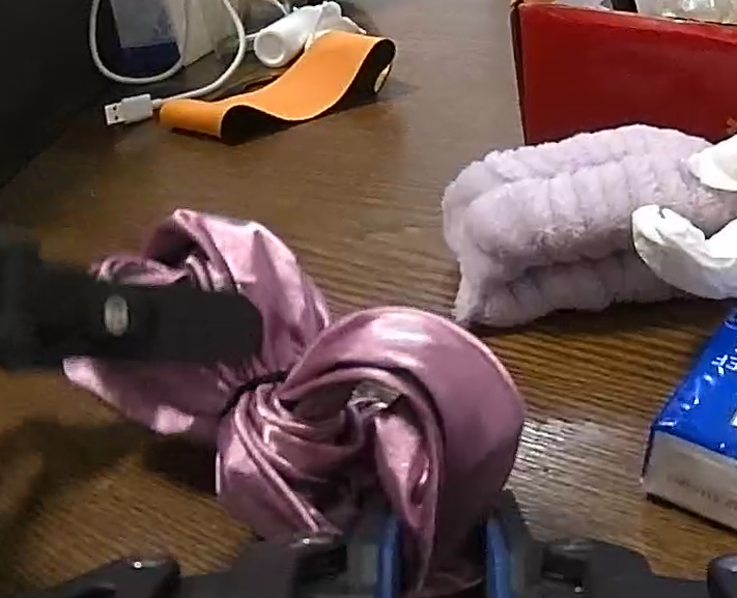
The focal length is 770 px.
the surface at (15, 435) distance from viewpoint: 22.7 cm
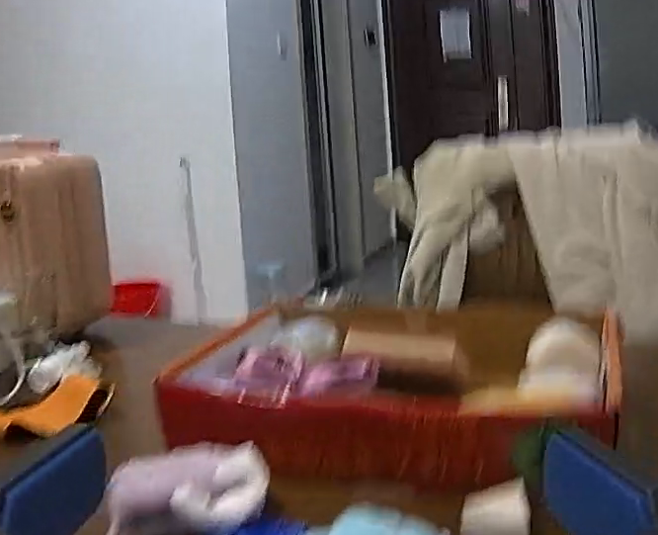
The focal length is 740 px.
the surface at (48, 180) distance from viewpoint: 79.6 cm
